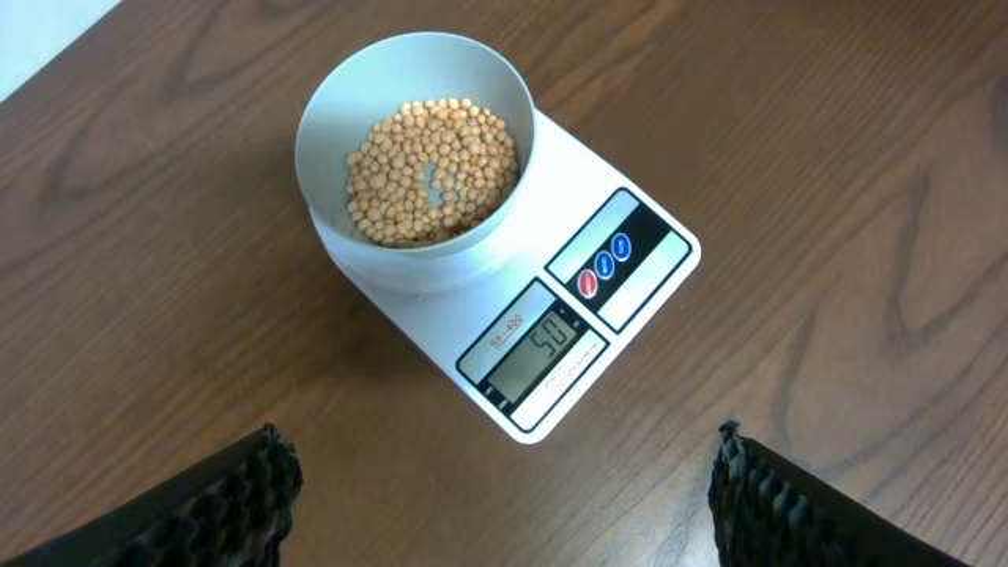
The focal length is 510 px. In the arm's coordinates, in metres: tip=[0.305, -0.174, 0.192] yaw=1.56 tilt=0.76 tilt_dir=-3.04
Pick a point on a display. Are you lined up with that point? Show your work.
Display: at (547, 339)
Where the gripper would land if it went straight down: (542, 448)
Gap right in the image ≈ 0.003 m
Gap up in the image ≈ 0.058 m
Image right, in the arm's axes = (cos(yaw), sin(yaw)) = (cos(1.56), sin(1.56)) = (0.011, 1.000)
Image up, in the arm's axes = (-sin(yaw), cos(yaw)) = (-1.000, 0.011)
Move = gap right · image right + gap up · image up = 0.003 · (0.011, 1.000) + 0.058 · (-1.000, 0.011) = (-0.058, 0.004) m
Goal = tip + move = (0.305, -0.174) + (-0.058, 0.004) = (0.247, -0.170) m
Distance to move = √((-0.058)² + 0.004²) = 0.058 m
Lined up (within 0.02 m)? 0.058 ≥ 0.02, so no
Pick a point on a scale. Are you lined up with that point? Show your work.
Scale: at (523, 301)
Where the gripper would land if it went straight down: (542, 448)
Gap right in the image ≈ -0.009 m
Gap up in the image ≈ 0.078 m
Image right, in the arm's axes = (cos(yaw), sin(yaw)) = (cos(1.56), sin(1.56)) = (0.011, 1.000)
Image up, in the arm's axes = (-sin(yaw), cos(yaw)) = (-1.000, 0.011)
Move = gap right · image right + gap up · image up = -0.009 · (0.011, 1.000) + 0.078 · (-1.000, 0.011) = (-0.078, -0.008) m
Goal = tip + move = (0.305, -0.174) + (-0.078, -0.008) = (0.227, -0.182) m
Distance to move = √((-0.078)² + (-0.008)²) = 0.078 m
Lined up (within 0.02 m)? 0.078 ≥ 0.02, so no
